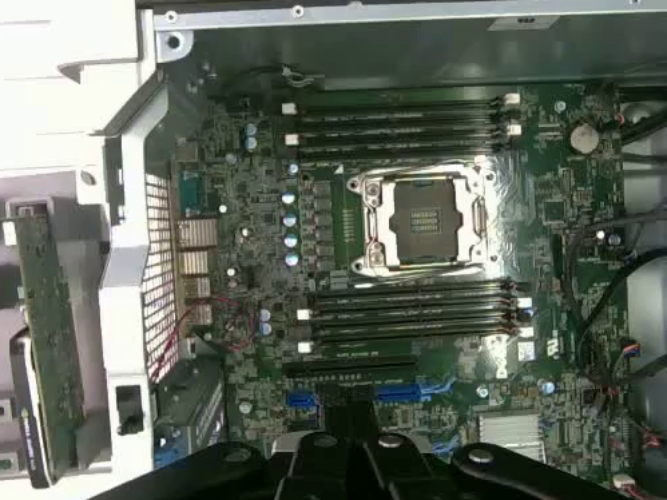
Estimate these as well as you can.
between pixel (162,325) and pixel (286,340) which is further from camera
Checking pixel (162,325) against pixel (286,340), the farther from the camera turns out to be pixel (286,340).
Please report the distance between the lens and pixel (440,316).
The z-distance from the camera to pixel (440,316) is 36.2 centimeters.
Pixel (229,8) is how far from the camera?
The camera is separated from pixel (229,8) by 20.2 centimeters.
